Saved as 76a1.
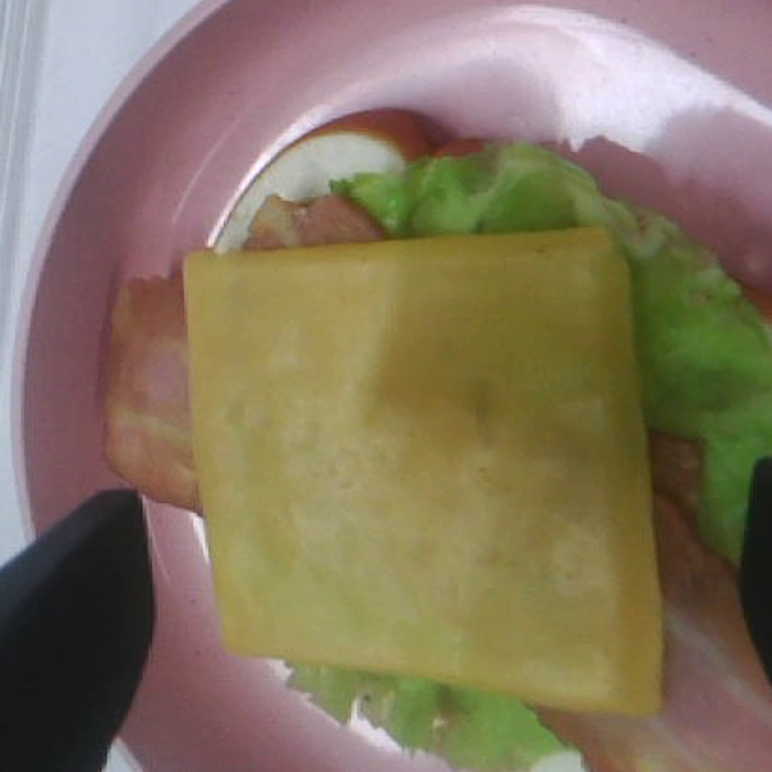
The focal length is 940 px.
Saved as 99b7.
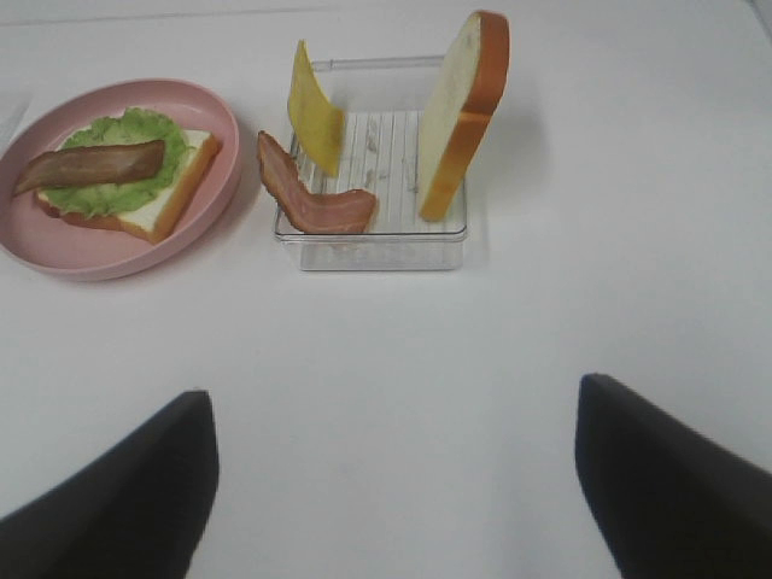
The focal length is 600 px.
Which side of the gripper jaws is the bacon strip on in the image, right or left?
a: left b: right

a

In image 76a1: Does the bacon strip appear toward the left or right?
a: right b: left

a

